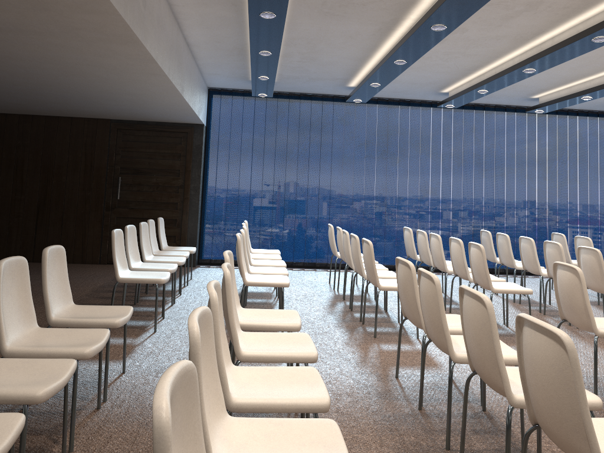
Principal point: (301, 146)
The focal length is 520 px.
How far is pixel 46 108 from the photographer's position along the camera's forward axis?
799cm

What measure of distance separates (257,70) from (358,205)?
143 inches

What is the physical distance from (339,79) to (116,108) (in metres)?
3.43

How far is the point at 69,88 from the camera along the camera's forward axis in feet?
20.5

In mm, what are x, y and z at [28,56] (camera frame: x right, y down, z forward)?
(-2501, -827, 4730)

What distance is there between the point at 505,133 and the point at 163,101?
6490 mm

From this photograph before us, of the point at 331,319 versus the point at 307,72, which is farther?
the point at 307,72

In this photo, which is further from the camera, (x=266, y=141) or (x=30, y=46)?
(x=266, y=141)

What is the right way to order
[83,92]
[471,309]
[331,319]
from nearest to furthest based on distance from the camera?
[471,309] → [331,319] → [83,92]

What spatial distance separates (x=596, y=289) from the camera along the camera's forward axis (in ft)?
17.5

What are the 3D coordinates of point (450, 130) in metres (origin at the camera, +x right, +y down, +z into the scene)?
(2.78, -0.30, 9.66)

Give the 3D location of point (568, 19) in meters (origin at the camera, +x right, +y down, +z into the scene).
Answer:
(2.65, -1.26, 5.14)

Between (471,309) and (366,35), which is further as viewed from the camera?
(366,35)

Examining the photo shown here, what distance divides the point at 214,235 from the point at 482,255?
516 cm

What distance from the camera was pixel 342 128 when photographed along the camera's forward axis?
31.1 ft

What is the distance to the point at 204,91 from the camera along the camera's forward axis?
8788 mm

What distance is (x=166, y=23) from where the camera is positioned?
507 centimetres

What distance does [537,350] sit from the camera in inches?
72.3

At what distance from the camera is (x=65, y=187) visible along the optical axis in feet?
28.6

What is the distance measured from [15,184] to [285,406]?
8.09 meters

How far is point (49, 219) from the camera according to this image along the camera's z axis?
864cm

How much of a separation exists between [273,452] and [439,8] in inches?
144

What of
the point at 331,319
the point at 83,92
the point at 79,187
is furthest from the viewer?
the point at 79,187
